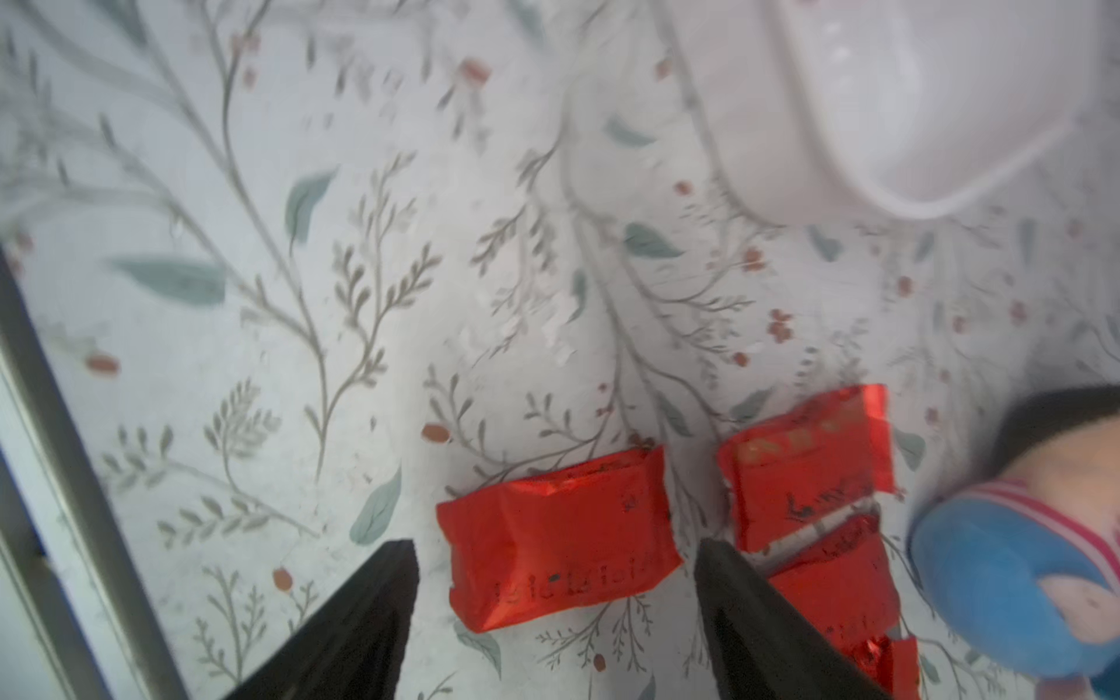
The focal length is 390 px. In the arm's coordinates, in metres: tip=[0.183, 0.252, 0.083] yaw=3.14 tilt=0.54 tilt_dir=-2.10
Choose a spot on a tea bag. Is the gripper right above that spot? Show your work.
Tea bag: at (545, 521)
Where the gripper would land: (514, 481)
Offset right in the image ≈ 0.012 m
Offset up in the image ≈ -0.016 m
Image right, in the arm's axes = (cos(yaw), sin(yaw)) = (cos(3.14), sin(3.14)) = (-1.000, 0.002)
Image up, in the arm's axes = (-sin(yaw), cos(yaw)) = (-0.002, -1.000)
Move = offset right × image right + offset up × image up = 0.012 × (-1.000, 0.002) + (-0.016) × (-0.002, -1.000) = (-0.012, 0.016) m
New position = tip + move = (0.183, 0.252) + (-0.012, 0.016) = (0.171, 0.268) m
Distance to move = √((-0.012)² + 0.016²) = 0.02000 m
Lined up (within 0.02 m)? 0.02000 ≥ 0.02, so no
